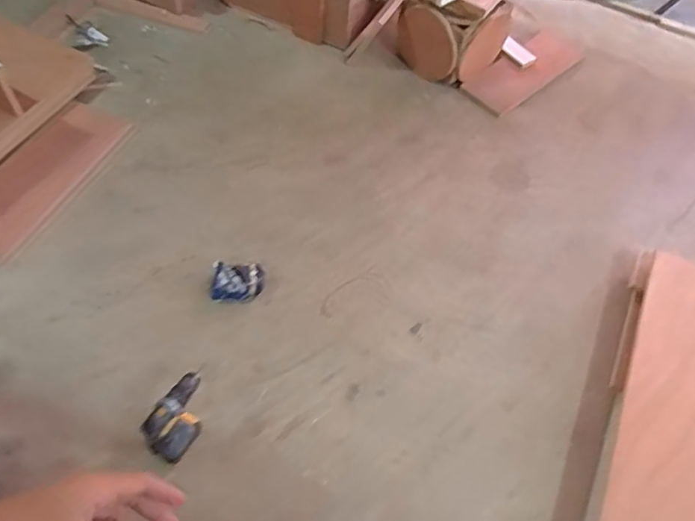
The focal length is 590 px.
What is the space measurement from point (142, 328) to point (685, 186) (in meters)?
1.824

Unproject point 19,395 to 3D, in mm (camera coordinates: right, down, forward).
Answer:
(-856, 353, 1533)

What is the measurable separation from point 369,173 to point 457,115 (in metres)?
0.421

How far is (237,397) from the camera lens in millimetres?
1579

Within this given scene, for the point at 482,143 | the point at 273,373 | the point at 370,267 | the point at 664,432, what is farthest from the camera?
the point at 482,143

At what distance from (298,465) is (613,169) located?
1.425m

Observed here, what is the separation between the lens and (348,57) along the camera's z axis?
2262 millimetres

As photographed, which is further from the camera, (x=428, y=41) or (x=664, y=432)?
(x=428, y=41)

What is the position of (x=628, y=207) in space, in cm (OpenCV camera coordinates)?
(92.9, -17.4, 197.9)

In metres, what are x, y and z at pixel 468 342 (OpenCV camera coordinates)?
(0.339, 0.230, 1.670)

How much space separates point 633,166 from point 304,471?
149.8cm

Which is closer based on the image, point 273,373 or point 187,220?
point 273,373

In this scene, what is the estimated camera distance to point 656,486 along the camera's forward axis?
136.0 cm

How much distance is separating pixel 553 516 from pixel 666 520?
0.797 ft

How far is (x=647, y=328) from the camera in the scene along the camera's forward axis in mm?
1592

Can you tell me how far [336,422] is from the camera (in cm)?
151.5

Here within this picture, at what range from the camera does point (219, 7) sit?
92.85 inches

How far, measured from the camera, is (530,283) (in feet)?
5.841

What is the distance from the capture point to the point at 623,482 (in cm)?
139.8

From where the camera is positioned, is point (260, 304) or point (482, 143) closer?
point (260, 304)

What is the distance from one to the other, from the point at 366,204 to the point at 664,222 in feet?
3.237

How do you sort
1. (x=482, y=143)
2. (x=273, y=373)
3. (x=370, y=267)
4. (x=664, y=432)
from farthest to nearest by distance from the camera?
1. (x=482, y=143)
2. (x=370, y=267)
3. (x=273, y=373)
4. (x=664, y=432)

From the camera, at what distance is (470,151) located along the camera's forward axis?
2038 millimetres
